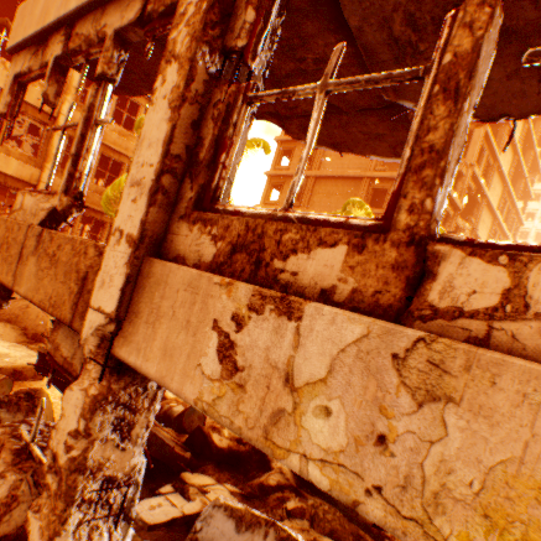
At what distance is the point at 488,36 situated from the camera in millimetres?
1696

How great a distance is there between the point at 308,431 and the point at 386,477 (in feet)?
1.15

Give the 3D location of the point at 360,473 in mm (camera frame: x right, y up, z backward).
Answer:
(328, -736, -1339)

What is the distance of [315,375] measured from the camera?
5.16 ft

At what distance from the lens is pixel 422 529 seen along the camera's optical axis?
116cm

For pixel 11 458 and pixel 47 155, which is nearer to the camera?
pixel 11 458

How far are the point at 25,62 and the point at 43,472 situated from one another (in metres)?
5.60

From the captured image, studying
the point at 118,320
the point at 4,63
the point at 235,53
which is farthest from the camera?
the point at 4,63

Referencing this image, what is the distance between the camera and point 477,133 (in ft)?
99.2

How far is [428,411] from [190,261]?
1.67 m

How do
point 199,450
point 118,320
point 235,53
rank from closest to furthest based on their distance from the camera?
1. point 118,320
2. point 235,53
3. point 199,450

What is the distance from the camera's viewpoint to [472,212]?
1311 inches

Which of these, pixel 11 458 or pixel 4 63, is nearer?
pixel 11 458

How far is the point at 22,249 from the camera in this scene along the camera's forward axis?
4081mm

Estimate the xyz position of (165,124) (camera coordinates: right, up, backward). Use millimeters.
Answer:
(-668, 912, -2704)

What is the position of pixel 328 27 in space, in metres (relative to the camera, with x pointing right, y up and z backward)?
(0.56, 2.24, -4.02)

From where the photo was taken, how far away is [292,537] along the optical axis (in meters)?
4.10

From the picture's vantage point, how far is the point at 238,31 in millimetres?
2746

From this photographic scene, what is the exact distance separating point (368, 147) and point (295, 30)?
7.40ft

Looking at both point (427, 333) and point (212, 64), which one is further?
point (212, 64)

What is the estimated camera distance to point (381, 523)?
1.25 m

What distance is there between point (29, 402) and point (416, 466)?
18.6 ft

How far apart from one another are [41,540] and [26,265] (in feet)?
8.08
